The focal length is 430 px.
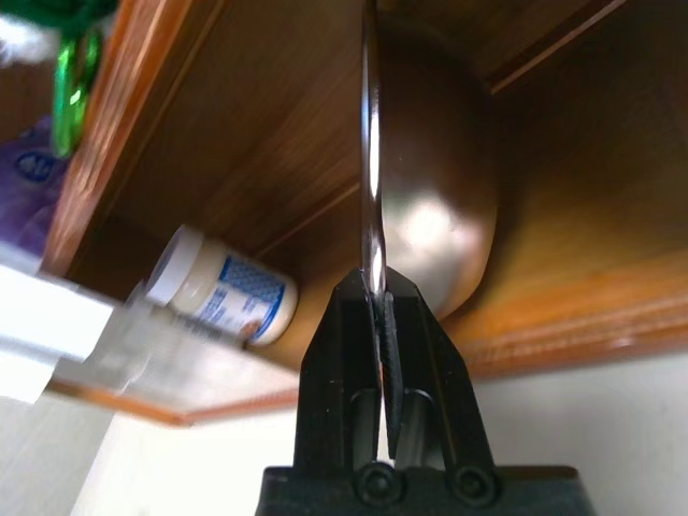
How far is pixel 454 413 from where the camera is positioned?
0.229ft

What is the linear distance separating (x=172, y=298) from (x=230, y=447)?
146 millimetres

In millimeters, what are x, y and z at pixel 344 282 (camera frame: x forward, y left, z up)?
(99, -1, -6)

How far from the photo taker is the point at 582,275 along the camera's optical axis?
0.146 metres

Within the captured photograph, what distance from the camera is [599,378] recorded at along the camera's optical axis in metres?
0.135

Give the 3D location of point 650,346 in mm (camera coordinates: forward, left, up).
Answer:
(127, -94, -27)

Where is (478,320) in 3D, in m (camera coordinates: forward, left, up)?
(0.173, -0.057, -0.026)

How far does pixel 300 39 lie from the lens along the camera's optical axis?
0.178m

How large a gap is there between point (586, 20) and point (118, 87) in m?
0.163

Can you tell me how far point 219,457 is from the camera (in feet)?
1.099

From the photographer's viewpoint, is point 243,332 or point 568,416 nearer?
point 568,416

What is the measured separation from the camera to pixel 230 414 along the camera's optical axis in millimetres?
356

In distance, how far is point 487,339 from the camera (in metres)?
0.169

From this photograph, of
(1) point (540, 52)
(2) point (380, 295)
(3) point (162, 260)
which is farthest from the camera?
(3) point (162, 260)

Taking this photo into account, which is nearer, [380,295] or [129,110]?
[380,295]

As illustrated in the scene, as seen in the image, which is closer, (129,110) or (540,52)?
(129,110)

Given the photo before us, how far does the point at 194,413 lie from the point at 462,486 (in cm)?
40.9

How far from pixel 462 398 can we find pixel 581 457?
90 mm

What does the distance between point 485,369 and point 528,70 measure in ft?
0.405

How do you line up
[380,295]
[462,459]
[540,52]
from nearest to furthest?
1. [462,459]
2. [380,295]
3. [540,52]

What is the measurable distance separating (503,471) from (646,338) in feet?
0.319

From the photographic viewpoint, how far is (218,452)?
339mm

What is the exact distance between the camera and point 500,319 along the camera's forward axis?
166 millimetres
